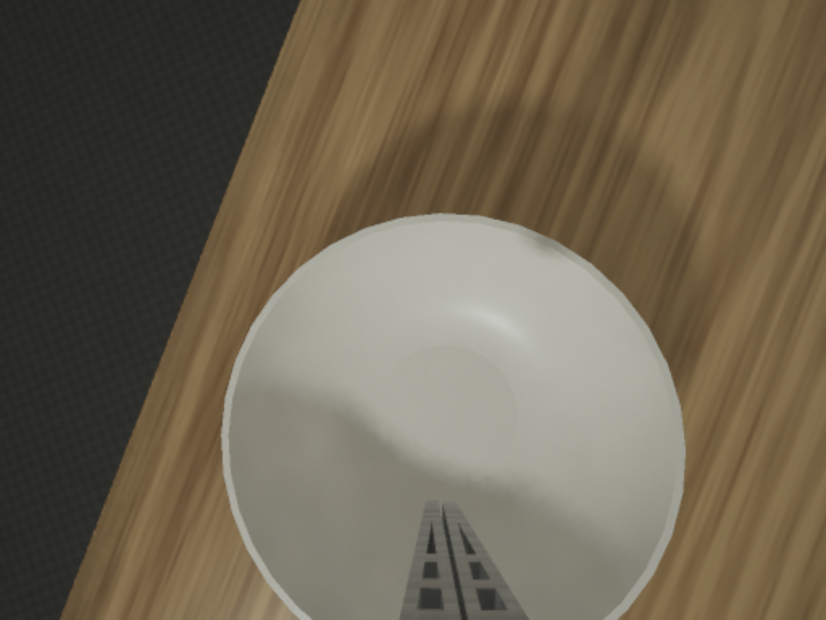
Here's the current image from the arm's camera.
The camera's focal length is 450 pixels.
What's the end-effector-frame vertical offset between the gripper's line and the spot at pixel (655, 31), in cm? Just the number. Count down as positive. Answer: -18.2
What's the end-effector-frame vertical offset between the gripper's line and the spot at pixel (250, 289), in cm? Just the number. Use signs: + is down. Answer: -5.4
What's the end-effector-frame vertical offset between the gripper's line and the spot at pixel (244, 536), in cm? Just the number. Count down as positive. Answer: +4.1
